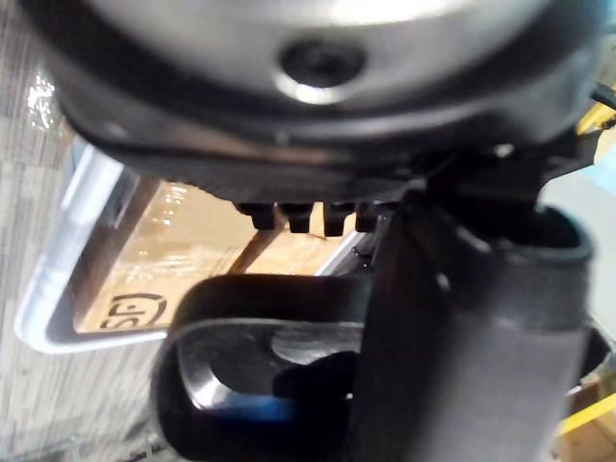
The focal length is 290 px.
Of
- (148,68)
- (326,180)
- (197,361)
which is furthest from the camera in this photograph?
(197,361)

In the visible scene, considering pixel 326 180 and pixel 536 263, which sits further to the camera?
pixel 326 180

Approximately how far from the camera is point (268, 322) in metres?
0.099

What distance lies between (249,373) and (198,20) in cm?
13.4

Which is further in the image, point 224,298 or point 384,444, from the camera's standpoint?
point 224,298

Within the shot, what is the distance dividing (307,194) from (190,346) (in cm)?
8.0

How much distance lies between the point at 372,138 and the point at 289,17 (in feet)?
0.070

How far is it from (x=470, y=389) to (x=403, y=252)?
2.7cm

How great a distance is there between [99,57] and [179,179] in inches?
1.11

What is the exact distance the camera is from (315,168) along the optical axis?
5.9 centimetres

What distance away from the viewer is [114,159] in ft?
0.189

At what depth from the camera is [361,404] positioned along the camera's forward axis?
3.13 inches

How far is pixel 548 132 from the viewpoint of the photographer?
5.0 cm

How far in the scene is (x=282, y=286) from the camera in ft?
0.333

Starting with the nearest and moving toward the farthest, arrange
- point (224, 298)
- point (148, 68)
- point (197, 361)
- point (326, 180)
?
point (148, 68), point (326, 180), point (224, 298), point (197, 361)

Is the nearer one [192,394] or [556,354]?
[556,354]

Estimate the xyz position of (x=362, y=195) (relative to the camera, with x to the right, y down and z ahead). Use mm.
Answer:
(11, -14, 77)

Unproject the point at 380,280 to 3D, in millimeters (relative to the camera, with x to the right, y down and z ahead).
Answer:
(14, 8, 69)

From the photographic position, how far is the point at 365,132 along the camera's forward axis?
1.96 inches

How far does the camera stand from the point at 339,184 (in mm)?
69

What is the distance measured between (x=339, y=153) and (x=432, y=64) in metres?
0.020

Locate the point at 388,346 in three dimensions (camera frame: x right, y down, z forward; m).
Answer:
(0.015, 0.022, 0.066)

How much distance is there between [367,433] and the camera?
75 mm
